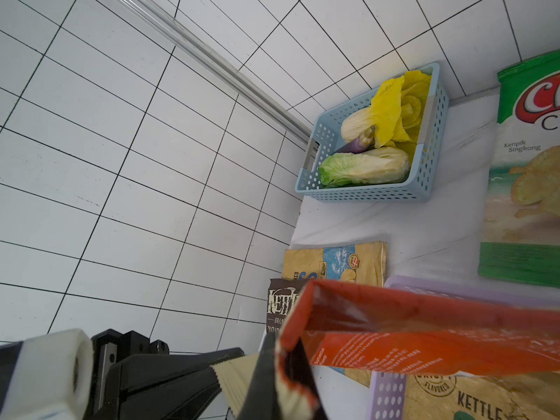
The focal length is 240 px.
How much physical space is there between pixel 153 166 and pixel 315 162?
375 millimetres

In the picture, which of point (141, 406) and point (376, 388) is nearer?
point (141, 406)

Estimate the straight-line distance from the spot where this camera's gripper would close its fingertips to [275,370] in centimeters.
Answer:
2.6

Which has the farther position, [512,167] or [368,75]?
[368,75]

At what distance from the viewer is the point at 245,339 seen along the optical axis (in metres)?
0.64

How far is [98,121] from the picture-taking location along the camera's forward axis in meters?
0.46

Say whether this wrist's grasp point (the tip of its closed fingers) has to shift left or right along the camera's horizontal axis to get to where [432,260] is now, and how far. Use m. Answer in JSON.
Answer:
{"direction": "right", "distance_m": 0.237}

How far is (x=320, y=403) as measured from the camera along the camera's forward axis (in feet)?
0.20

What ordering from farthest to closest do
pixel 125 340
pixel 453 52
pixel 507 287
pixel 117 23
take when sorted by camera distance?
1. pixel 117 23
2. pixel 453 52
3. pixel 507 287
4. pixel 125 340

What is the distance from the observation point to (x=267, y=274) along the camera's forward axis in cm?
67.6

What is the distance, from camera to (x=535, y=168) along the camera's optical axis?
29.8 centimetres

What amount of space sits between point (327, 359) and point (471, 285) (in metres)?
0.31

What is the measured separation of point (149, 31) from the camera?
1.665ft

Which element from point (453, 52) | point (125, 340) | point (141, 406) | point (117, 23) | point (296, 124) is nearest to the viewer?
point (141, 406)

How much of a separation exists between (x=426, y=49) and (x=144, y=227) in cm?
60.7

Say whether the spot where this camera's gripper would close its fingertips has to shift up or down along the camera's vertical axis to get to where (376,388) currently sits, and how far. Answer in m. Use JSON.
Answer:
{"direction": "down", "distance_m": 0.157}

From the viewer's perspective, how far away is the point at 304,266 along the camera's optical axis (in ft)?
1.84

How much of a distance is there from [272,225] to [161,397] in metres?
0.56

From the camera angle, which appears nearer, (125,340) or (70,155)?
(125,340)

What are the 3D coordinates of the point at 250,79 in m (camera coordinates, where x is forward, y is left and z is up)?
(0.605, 0.076, 0.312)

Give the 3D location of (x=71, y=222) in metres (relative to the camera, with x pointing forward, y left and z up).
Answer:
(0.433, 0.382, -0.021)

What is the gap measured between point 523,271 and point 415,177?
0.16 meters

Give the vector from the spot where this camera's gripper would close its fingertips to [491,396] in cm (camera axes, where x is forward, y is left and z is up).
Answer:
(16.0, -23.0, -14.0)

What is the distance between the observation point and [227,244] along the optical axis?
60.6cm

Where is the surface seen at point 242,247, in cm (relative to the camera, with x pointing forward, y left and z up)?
(63.0, 10.2, -9.5)

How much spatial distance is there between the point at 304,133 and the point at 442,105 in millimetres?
385

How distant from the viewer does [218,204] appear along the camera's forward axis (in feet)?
1.94
